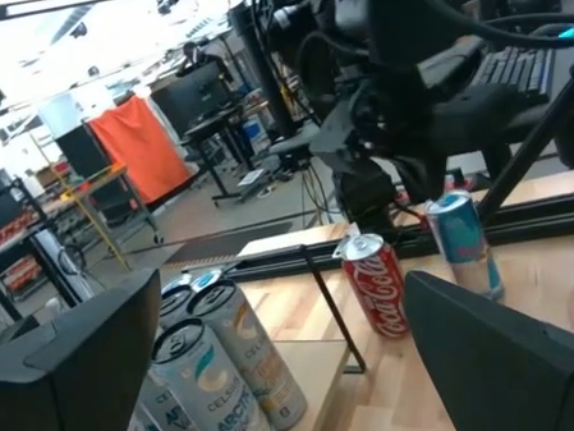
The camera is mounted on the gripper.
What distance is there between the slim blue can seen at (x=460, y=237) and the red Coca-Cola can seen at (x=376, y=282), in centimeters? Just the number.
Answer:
10.6
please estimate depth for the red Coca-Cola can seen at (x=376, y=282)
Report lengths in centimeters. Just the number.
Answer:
49.5
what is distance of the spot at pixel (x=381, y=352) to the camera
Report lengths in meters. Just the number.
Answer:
0.523
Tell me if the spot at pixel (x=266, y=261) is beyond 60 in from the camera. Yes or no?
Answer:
No.
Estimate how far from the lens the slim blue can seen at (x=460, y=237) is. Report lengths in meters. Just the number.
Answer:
0.486
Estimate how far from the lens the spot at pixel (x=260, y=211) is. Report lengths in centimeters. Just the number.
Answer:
404.6
